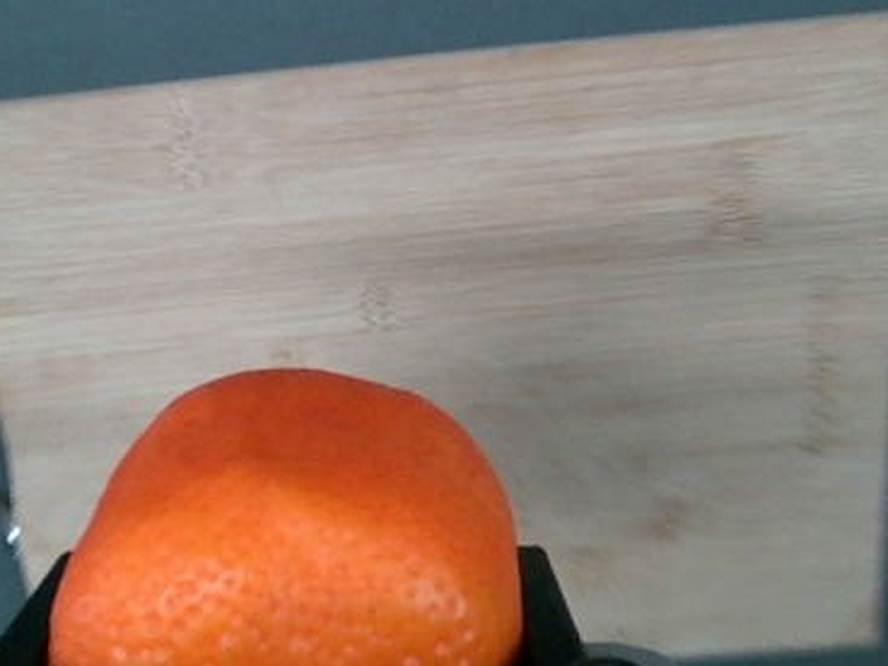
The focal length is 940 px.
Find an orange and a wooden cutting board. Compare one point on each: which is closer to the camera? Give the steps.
Orange: at (290, 626), depth: about 10.9 cm
Wooden cutting board: at (628, 252), depth: about 32.1 cm
Comparison: 10.9 < 32.1
Closer: orange
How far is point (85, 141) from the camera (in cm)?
31.8
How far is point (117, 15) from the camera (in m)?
0.318
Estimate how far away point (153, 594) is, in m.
0.111
